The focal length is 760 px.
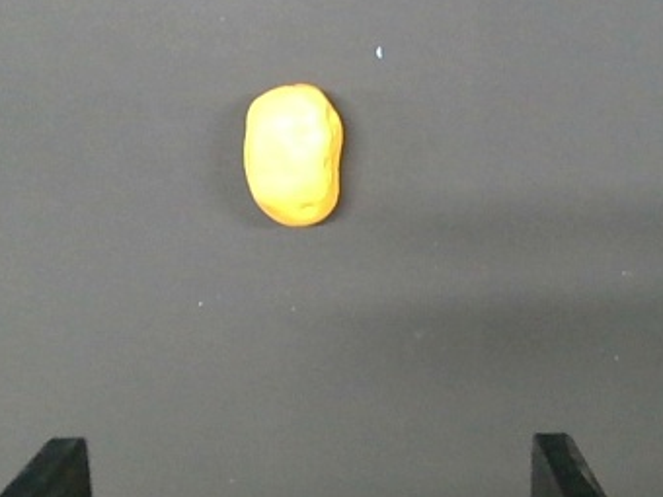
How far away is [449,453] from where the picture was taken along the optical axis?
571 mm

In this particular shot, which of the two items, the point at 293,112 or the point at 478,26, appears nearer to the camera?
the point at 293,112

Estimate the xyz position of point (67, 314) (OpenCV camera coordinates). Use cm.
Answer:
(-18.9, 4.7, 55.2)

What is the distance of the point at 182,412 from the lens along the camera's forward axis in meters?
0.569

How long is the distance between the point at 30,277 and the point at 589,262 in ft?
1.300

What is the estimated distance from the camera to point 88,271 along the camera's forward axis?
543mm

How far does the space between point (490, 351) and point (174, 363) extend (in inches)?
9.02

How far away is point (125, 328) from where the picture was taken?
1.816 ft

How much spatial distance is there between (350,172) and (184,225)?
0.121 metres

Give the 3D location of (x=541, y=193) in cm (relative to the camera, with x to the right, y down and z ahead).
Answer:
(14.5, -3.8, 51.7)

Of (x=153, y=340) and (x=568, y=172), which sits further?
(x=153, y=340)

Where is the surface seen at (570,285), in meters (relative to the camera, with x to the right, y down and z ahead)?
(0.170, 0.026, 0.534)

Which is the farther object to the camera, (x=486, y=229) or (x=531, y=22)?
(x=486, y=229)

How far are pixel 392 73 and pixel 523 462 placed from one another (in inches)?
12.01

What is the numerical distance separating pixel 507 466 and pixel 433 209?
0.677 ft

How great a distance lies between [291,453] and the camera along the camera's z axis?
575mm

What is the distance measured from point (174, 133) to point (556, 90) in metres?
0.260

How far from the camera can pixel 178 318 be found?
55.0cm

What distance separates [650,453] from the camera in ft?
1.856

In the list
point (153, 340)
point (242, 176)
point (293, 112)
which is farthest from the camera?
point (153, 340)

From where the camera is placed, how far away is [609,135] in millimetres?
504

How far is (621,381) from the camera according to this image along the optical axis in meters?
0.551

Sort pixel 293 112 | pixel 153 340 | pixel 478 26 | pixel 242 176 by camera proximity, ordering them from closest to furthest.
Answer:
pixel 293 112 → pixel 478 26 → pixel 242 176 → pixel 153 340
